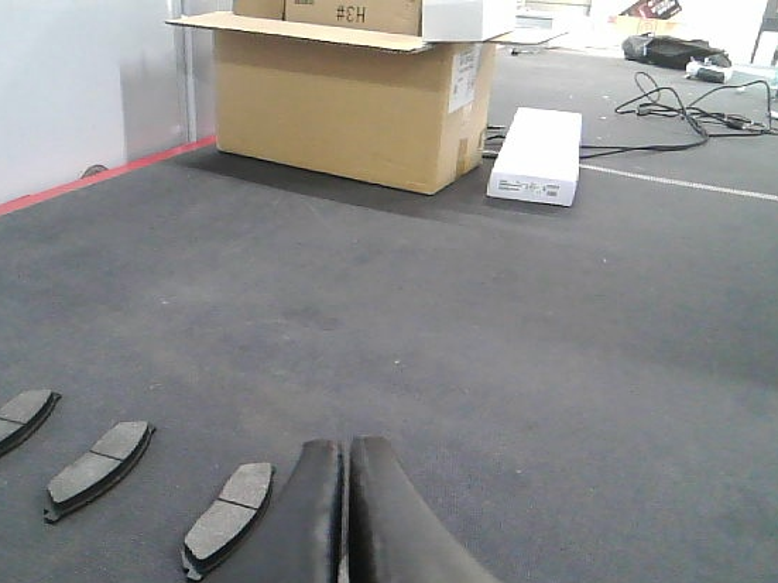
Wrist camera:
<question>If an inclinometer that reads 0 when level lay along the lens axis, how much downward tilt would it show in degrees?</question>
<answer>25</answer>
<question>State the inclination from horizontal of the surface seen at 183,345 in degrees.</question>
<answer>0</answer>
